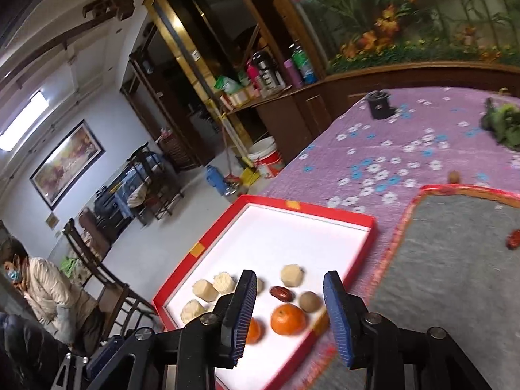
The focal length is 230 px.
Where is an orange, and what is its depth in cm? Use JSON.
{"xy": [288, 319], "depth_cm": 20.2}
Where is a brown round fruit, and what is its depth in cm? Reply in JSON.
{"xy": [310, 302], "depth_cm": 21.8}
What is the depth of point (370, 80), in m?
1.127
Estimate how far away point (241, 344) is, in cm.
7.6
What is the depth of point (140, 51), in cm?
229.0
